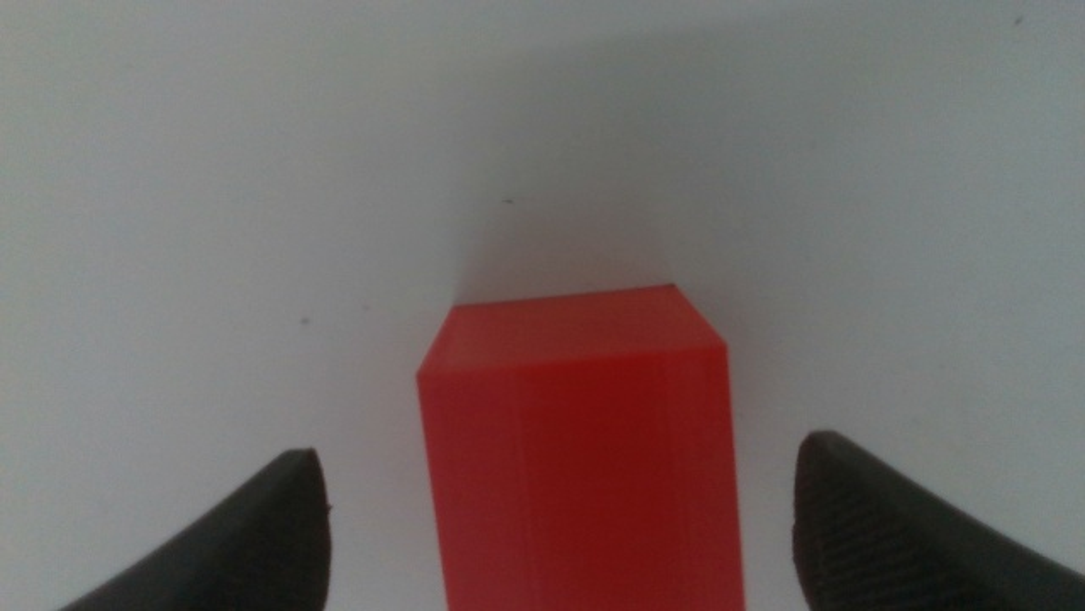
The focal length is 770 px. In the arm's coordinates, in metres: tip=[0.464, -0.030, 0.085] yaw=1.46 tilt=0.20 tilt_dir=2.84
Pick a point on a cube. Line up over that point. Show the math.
Cube: pixel (580, 445)
Spot straight below the gripper: (562, 471)
Error right in the picture: about 0.004 m
Error up in the picture: about 0.004 m
Picture right, in the arm's axes = (cos(yaw), sin(yaw)) = (cos(1.46), sin(1.46)) = (0.111, 0.994)
Picture up, in the arm's axes = (-sin(yaw), cos(yaw)) = (-0.994, 0.111)
Move = error right * picture right + error up * picture up = 0.004 * (0.111, 0.994) + 0.004 * (-0.994, 0.111) = (-0.004, 0.004) m
Goal = tip + move = (0.464, -0.030) + (-0.004, 0.004) = (0.460, -0.026) m
Distance to move = sqrt((-0.004)^2 + 0.004^2) = 0.006 m
Lined up already (within 0.02 m)? 0.006 < 0.02, so yes
